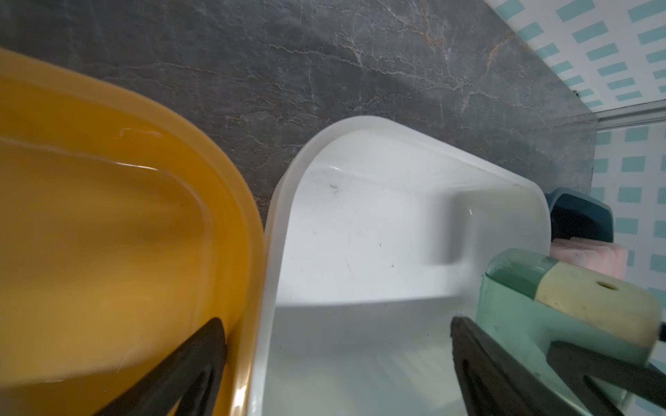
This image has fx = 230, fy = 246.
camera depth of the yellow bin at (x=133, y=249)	4 inches
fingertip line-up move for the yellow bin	4 inches left, 1 inch up
